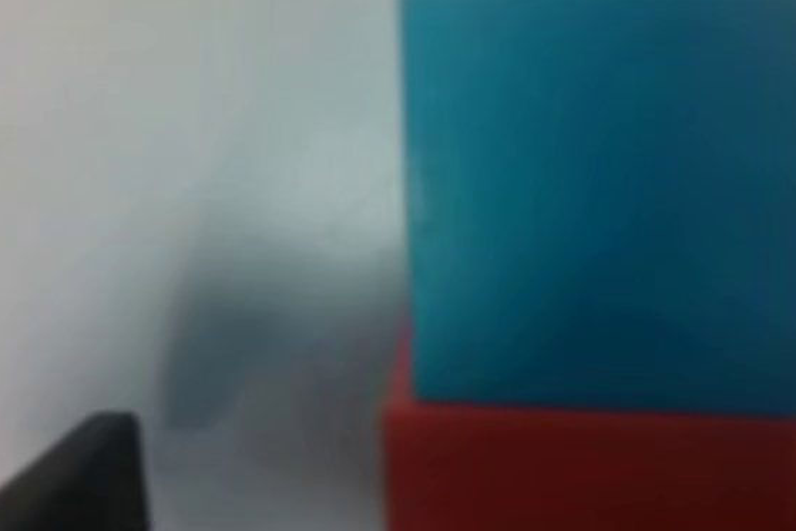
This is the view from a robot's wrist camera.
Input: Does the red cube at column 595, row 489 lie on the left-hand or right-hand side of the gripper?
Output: The red cube at column 595, row 489? right.
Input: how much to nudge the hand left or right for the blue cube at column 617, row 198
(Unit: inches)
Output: Maybe 0.7 inches to the right.
